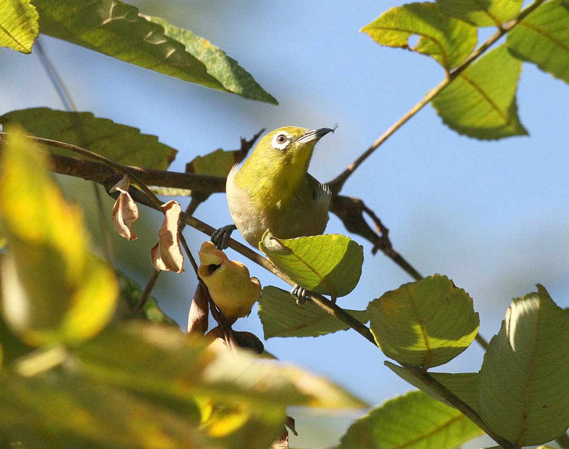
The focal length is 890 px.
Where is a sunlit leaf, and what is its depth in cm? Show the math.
Location: (201, 371)
Opposite edges: (78, 348), (360, 401)
Apparent size = √((360 − 78)² + (401 − 348)²) = 287 px
Actual size ≈ 6.6 cm
Depth = focal length × actual size / apparent size = 890 × 6.6 / 287 = 20.5 cm
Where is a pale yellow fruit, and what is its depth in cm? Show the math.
Location: (227, 282)
Opposite edges: (202, 244), (248, 313)
Apparent size = √((248 − 202)² + (313 − 244)²) = 83 px
Actual size ≈ 2.9 cm
Depth = focal length × actual size / apparent size = 890 × 2.9 / 83 = 31.1 cm
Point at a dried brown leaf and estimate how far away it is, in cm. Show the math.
Location: (168, 241)
Opposite edges: (167, 270), (172, 199)
Apparent size = √((172 − 167)² + (270 − 199)²) = 71 px
Actual size ≈ 2.5 cm
Depth = focal length × actual size / apparent size = 890 × 2.5 / 71 = 31.3 cm
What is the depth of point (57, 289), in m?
0.20
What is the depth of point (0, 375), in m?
0.21
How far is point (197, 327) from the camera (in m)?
0.30
